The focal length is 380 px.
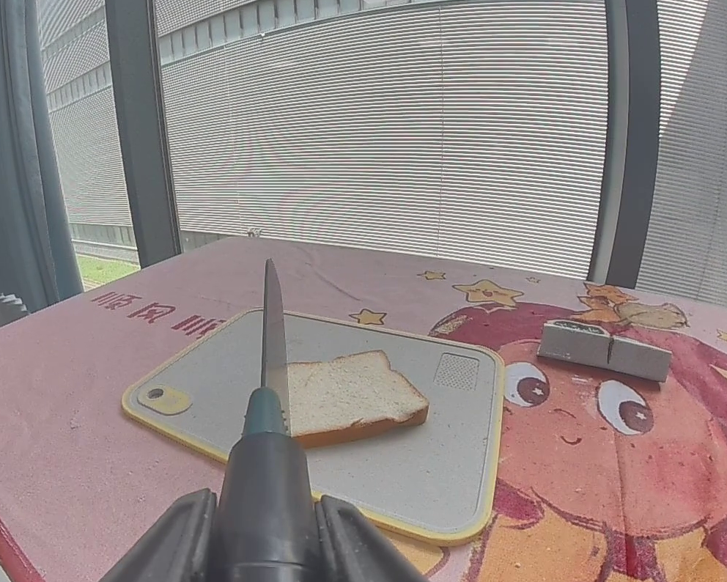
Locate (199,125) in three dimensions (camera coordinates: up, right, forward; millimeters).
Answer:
(595, -554, 1199)

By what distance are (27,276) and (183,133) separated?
116.4cm

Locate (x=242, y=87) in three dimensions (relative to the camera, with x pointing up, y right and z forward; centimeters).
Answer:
(65.3, -35.8, 108.5)

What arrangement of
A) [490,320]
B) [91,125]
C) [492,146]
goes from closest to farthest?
[490,320]
[492,146]
[91,125]

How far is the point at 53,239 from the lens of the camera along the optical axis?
54.73 inches

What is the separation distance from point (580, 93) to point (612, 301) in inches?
23.21

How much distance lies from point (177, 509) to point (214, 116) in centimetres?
135.0

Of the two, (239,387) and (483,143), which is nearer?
(239,387)

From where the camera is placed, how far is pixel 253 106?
1097mm

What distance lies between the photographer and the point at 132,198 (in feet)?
3.961

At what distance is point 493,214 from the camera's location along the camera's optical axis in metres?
0.971

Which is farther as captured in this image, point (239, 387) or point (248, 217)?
point (248, 217)

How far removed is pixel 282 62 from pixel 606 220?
93.7 centimetres

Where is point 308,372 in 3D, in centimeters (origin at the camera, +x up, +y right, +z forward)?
(-5.9, -3.9, 26.8)

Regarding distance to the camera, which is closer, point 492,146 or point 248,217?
point 492,146

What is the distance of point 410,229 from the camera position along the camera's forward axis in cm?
107.3

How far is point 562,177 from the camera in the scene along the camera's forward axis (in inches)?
34.36

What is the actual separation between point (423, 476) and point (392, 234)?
3.066ft

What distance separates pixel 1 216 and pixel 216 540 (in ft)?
7.880

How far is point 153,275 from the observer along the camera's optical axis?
1.638ft

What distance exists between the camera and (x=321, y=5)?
2.961ft

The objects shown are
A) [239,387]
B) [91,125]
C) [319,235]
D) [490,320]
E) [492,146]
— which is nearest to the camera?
[239,387]

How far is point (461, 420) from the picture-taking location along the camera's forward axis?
247 millimetres
